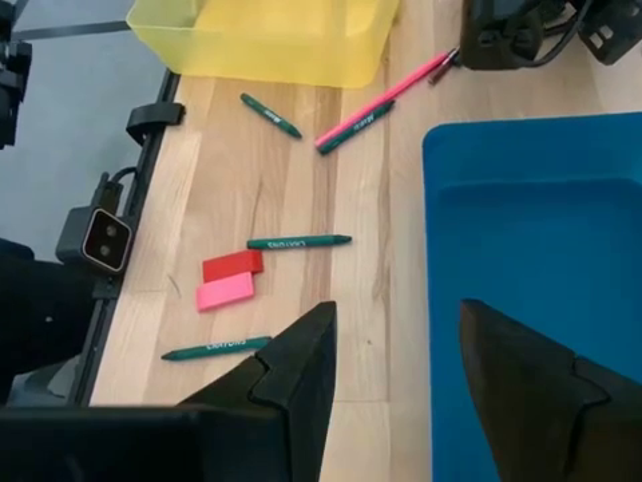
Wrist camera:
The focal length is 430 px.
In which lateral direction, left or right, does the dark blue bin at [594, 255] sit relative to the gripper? Right.
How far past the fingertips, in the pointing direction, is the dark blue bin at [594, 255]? 7.9 in.
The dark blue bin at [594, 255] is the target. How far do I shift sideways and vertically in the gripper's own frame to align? 6.5 in right and 2.5 in down.
